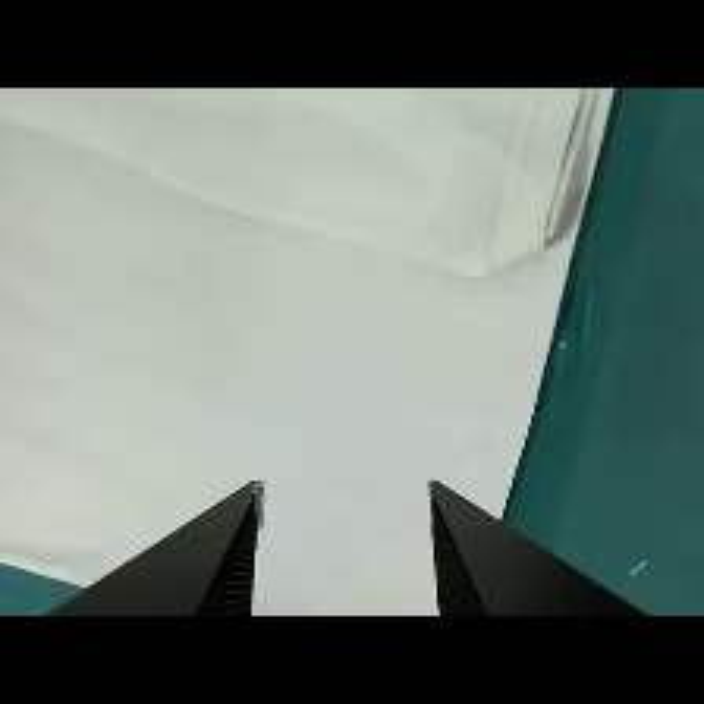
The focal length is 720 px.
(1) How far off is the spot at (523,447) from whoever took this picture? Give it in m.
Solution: 0.306 m
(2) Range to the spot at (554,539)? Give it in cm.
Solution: 31.4 cm
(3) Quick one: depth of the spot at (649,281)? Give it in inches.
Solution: 10.9 in
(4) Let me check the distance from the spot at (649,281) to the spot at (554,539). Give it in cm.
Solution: 11.5 cm
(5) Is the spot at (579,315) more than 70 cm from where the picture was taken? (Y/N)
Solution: N
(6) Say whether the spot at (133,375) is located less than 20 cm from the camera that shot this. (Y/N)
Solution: N
